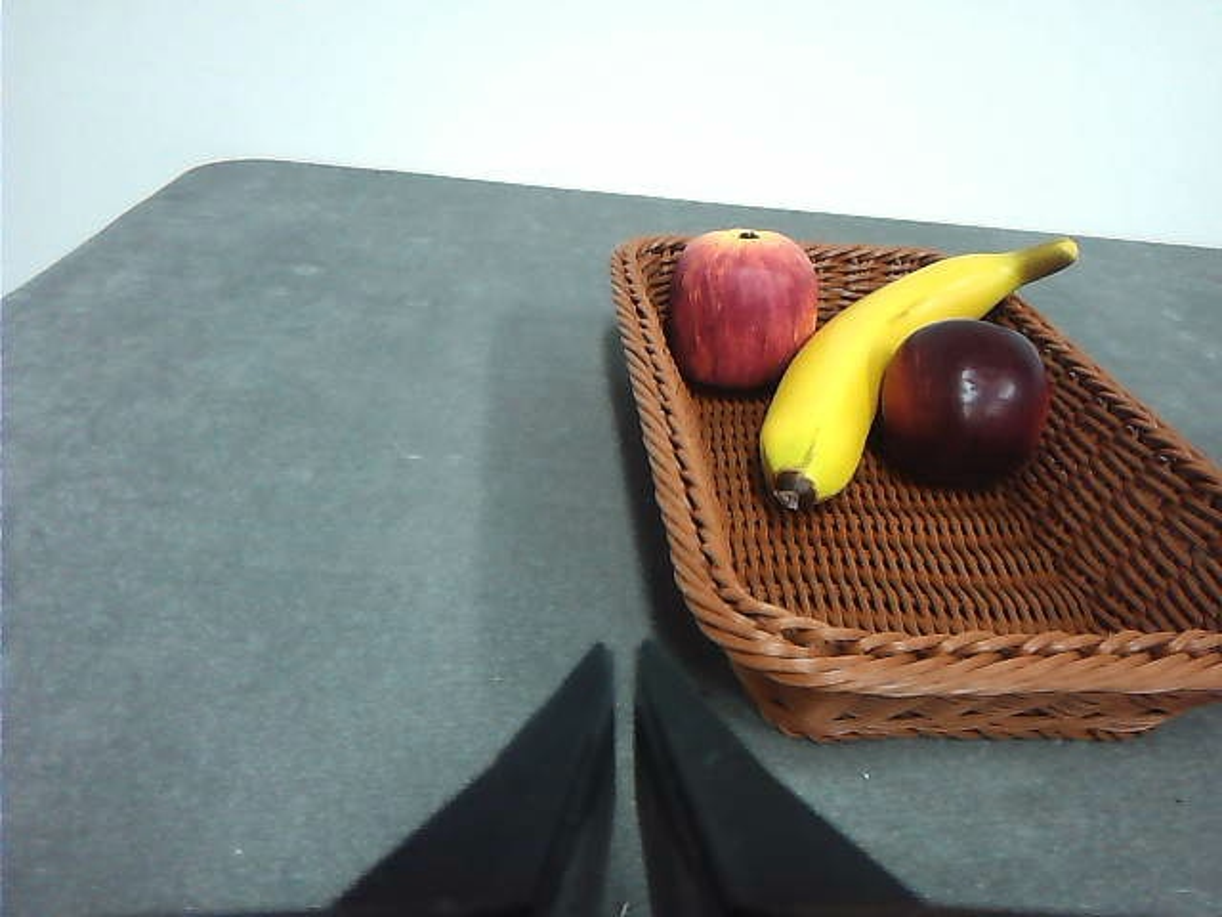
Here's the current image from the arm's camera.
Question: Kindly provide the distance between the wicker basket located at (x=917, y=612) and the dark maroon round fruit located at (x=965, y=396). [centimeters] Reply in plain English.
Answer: Straight-line distance, the wicker basket located at (x=917, y=612) to the dark maroon round fruit located at (x=965, y=396): 8.8 centimeters.

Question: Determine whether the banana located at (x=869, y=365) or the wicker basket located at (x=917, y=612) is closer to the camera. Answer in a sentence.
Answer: Comparing the banana located at (x=869, y=365) with the wicker basket located at (x=917, y=612), the nearer to the camera is the wicker basket.

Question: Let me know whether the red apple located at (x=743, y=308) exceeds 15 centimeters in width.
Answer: No.

